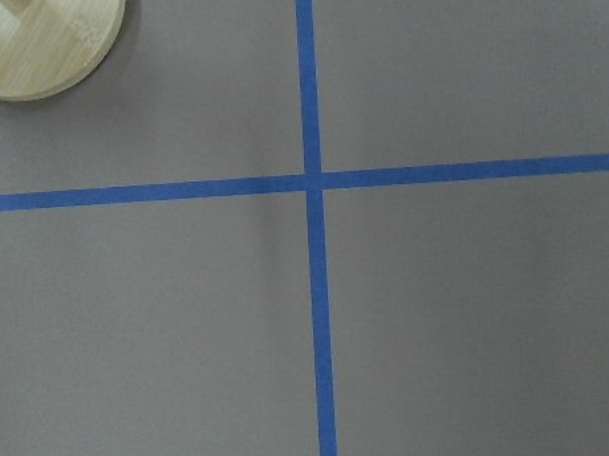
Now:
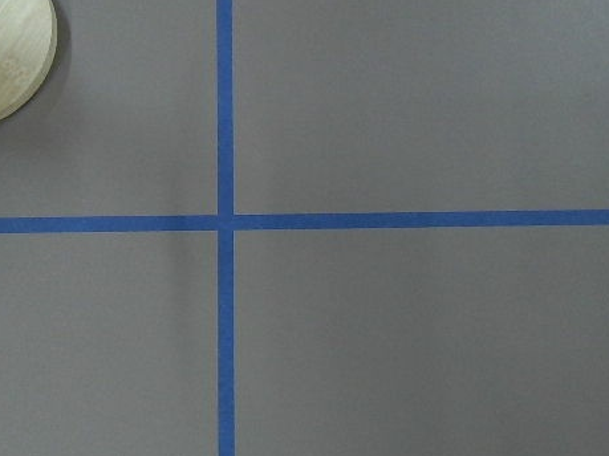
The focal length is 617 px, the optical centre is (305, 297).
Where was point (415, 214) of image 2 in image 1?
[522, 161]
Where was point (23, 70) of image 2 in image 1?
[93, 31]
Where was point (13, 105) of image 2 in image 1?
[85, 69]
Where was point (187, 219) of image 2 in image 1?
[273, 180]
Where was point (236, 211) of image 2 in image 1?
[325, 168]
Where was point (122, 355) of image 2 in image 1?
[212, 328]
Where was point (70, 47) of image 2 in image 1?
[140, 3]
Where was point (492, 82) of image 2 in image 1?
[604, 9]
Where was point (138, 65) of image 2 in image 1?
[212, 18]
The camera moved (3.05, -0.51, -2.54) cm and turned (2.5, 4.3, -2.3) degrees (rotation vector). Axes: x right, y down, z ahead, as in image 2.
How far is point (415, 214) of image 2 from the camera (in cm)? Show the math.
In image 1: (522, 161)
Lens distortion: small
With the camera's turn undone = (522, 161) rotated by (-2.5, -4.3, 2.3) degrees = (474, 199)
Shift in x = 474 - 415 = 59 px
Pixels from centre = 474 - 305 = 169 px
Depth = (focal length · move right - pixels from centre · move ahead) / shift = (617 · 3.05 - 169 · (-2.54)) / 59 = (1881.85 - (-429.26)) / 59 = 2311.11 / 59 = 39.2 cm
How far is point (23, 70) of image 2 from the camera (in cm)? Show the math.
In image 1: (93, 31)
Lens distortion: small
With the camera's turn undone = (93, 31) rotated by (-2.5, -4.3, 2.3) degrees = (55, 46)
Shift in x = 55 - 23 = 32 px
Pixels from centre = 55 - 305 = -250 px
Depth = (focal length · move right - pixels from centre · move ahead) / shift = (617 · 3.05 - (-250) · (-2.54)) / 32 = (1881.85 - 635) / 32 = 1246.85 / 32 = 39.0 cm
